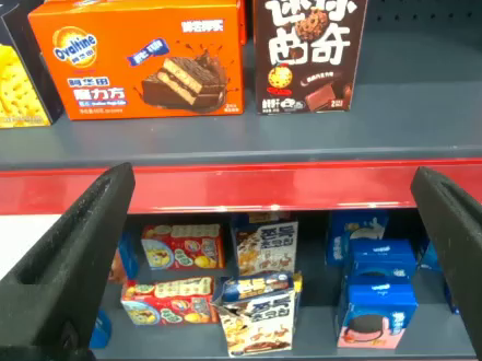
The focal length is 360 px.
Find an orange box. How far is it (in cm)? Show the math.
Location: (143, 54)
Edge pixels: (45, 60), (241, 53)
Apparent span = sqrt((241 - 45)^2 + (60 - 53)^2) = 196 px
Actual span: about 17.2 cm
Distance = focal length * actual span / apparent span = 360 * 17.2 / 196 = 31.6 cm
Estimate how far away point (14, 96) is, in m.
0.33
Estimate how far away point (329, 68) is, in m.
0.32
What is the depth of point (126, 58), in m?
0.31
